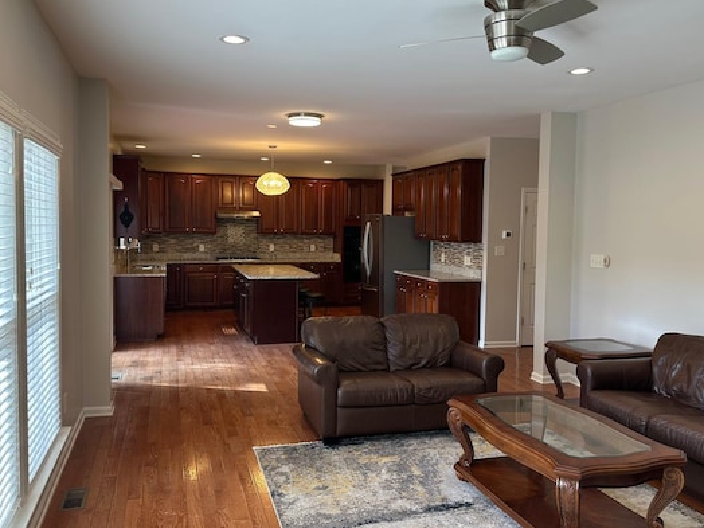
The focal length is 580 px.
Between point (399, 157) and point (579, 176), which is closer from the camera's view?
point (579, 176)

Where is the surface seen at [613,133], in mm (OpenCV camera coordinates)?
(2349, -1173, 5276)

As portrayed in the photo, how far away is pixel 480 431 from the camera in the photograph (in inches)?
126

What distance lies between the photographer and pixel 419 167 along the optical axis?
378 inches

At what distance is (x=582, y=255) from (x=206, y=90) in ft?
12.5

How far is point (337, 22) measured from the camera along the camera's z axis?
10.4ft

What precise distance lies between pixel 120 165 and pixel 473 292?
15.8 feet

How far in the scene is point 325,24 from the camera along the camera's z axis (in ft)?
10.5

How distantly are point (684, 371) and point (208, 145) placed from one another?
6.71 meters

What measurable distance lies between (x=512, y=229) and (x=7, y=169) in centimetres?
612

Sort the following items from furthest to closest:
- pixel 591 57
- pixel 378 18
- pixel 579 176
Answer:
pixel 579 176 > pixel 591 57 > pixel 378 18

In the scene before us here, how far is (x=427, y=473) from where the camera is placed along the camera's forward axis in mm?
3595

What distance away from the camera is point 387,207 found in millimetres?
10918

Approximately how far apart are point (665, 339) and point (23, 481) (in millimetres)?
4148

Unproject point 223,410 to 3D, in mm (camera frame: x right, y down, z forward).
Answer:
(-1052, 1199, 4771)

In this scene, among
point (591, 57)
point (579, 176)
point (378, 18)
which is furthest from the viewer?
point (579, 176)

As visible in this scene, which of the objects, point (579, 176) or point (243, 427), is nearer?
point (243, 427)

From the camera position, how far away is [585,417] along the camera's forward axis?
3302 mm

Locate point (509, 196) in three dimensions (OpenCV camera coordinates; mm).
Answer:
(2001, -854, 7429)

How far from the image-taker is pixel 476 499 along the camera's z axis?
3.26 metres

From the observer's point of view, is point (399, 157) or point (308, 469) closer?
point (308, 469)

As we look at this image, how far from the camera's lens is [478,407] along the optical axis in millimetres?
3383

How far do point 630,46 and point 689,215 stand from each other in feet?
5.28
